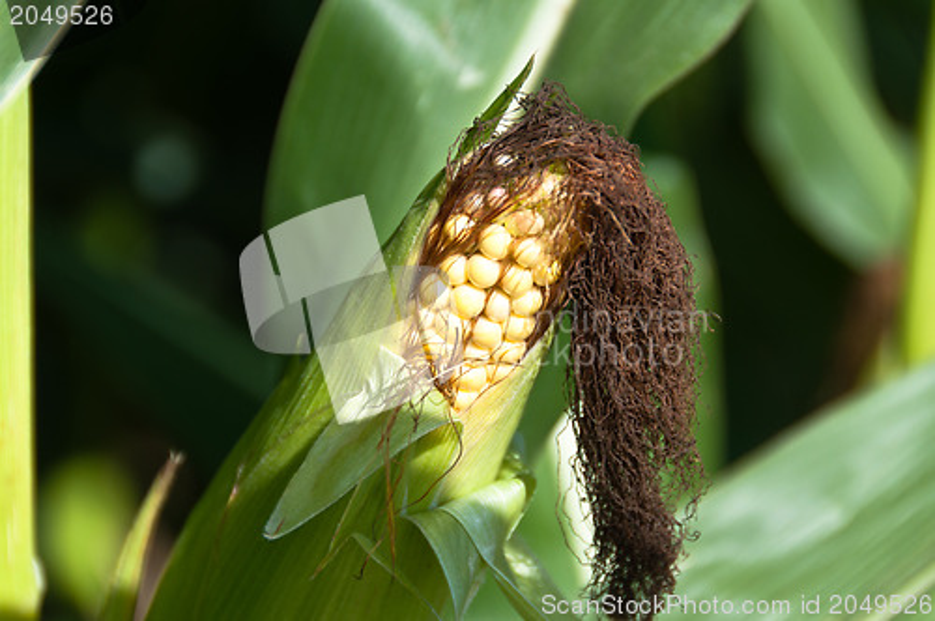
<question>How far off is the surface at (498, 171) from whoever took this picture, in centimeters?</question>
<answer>44.7</answer>
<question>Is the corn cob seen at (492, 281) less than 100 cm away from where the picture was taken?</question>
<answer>yes</answer>
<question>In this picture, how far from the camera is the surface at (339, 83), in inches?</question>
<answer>22.5</answer>
